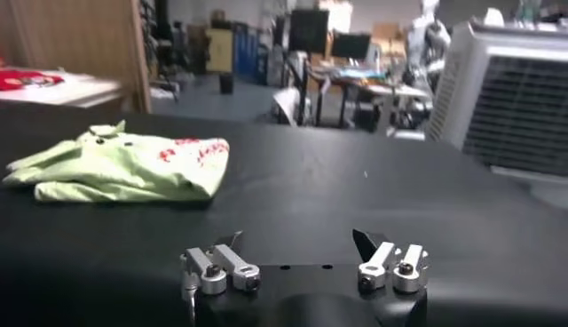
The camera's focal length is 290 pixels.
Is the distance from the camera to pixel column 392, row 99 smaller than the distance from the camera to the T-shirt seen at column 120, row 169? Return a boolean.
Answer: False
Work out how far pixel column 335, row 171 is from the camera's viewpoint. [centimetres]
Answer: About 55.2 cm from the camera.
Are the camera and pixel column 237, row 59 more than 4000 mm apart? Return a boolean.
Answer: True
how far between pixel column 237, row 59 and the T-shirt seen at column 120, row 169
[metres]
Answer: My estimate is 7.502 m.
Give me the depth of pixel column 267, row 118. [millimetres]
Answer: It's 3903 mm away.
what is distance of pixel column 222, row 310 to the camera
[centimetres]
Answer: Approximately 13.2 cm.
